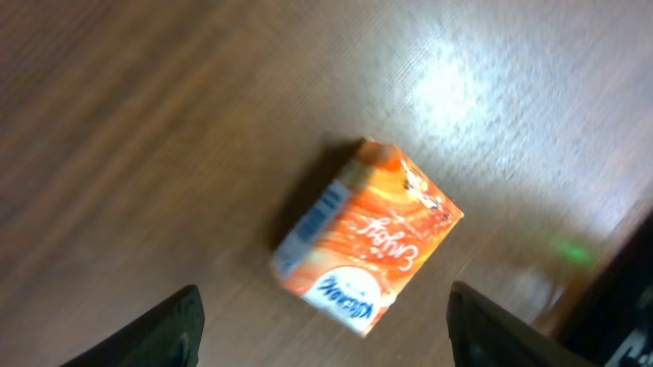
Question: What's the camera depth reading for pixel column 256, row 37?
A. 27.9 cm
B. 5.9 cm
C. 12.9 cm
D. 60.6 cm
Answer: C

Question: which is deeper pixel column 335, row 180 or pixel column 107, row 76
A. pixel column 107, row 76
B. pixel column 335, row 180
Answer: B

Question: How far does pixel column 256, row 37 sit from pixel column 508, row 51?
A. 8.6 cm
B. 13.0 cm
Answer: B

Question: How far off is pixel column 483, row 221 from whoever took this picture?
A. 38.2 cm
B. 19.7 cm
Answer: B

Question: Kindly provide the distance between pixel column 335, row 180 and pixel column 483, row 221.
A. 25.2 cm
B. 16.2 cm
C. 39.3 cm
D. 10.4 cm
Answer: D

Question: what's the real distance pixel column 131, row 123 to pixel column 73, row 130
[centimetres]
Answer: 1.8 cm

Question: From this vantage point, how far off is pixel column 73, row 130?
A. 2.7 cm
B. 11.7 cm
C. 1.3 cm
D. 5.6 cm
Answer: B

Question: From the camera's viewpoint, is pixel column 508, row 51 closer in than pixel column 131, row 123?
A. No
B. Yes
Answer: A

